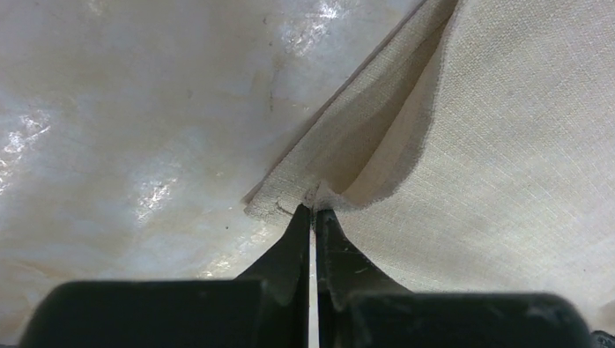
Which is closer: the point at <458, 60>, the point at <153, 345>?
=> the point at <153, 345>
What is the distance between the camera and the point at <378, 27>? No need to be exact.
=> about 12 cm
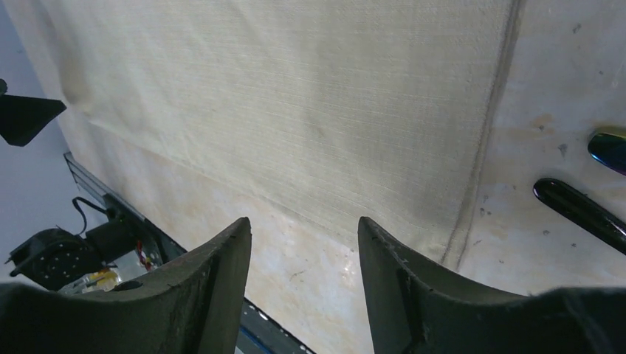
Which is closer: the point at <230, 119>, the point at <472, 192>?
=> the point at <472, 192>
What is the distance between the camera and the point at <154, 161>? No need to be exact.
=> about 38 cm
